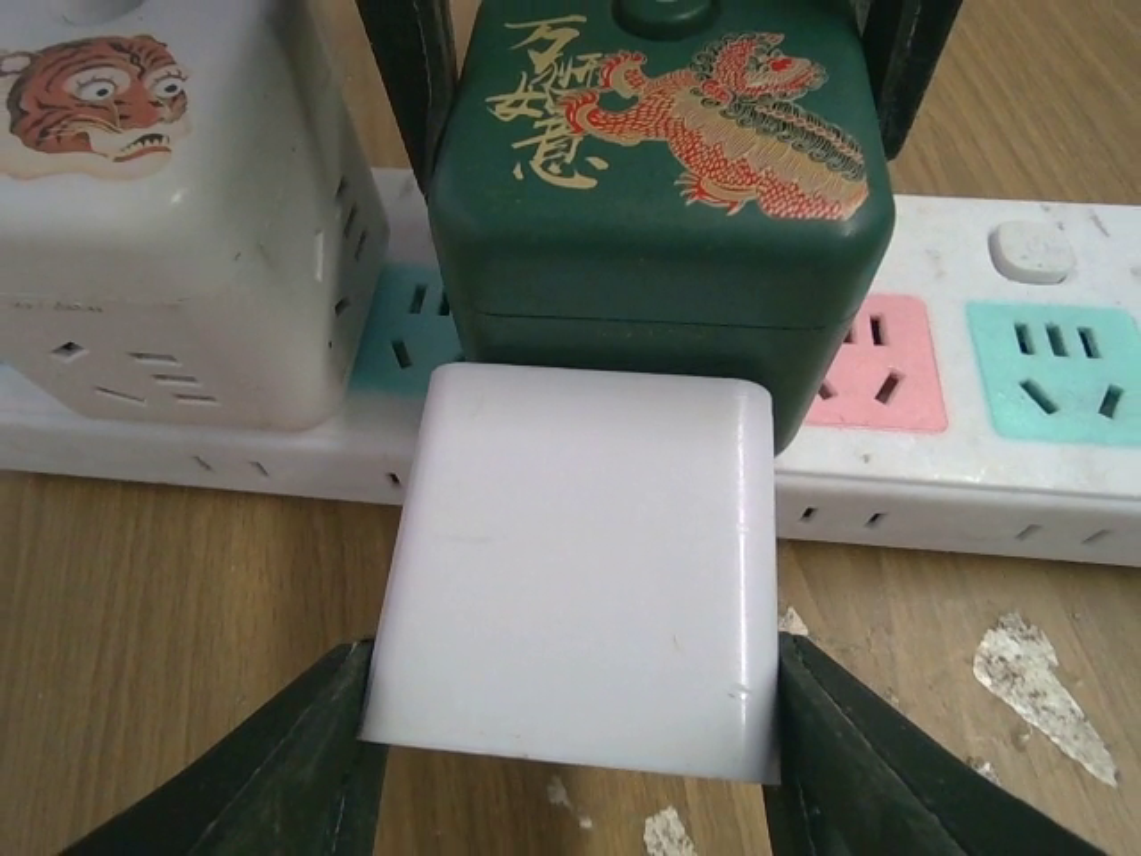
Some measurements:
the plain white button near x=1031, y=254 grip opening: 16 mm
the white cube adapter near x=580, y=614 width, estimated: 47 mm
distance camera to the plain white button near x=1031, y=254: 149 mm
